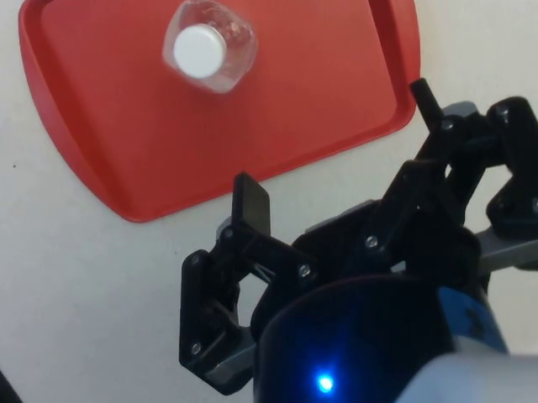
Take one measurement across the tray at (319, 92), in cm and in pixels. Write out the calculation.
Physical size: about 39.3 cm
Edge pixels: (38, 111), (414, 111)
Size in the image = 414 - 38 = 376 px
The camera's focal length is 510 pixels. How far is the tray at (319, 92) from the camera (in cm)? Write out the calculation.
Distance = focal length * physical size / size in the image = 510 * 39.3 / 376 = 53.3 cm
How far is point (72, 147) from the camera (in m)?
0.546
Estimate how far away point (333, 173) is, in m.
0.585
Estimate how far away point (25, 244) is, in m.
0.620
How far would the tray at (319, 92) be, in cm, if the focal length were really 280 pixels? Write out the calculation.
Distance = focal length * physical size / size in the image = 280 * 39.3 / 376 = 29.3 cm
